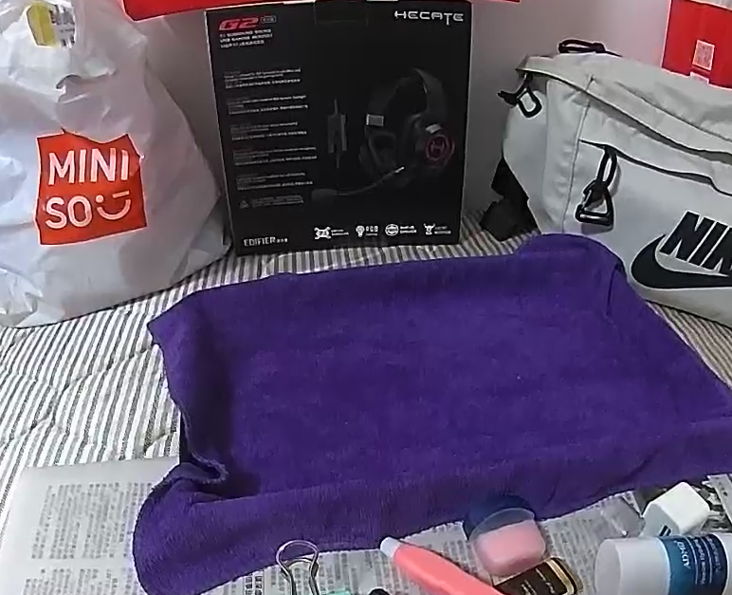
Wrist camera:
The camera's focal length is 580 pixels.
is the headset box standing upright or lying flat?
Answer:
standing upright
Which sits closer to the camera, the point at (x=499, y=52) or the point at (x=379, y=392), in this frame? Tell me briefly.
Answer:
That would be the point at (x=379, y=392).
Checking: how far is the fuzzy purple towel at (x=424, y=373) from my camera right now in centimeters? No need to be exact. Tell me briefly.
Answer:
Depth: 38 cm.
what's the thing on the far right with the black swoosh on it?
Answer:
a light grey Nike bag
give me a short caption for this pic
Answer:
Purple towel spread among bags, a headset box and small items
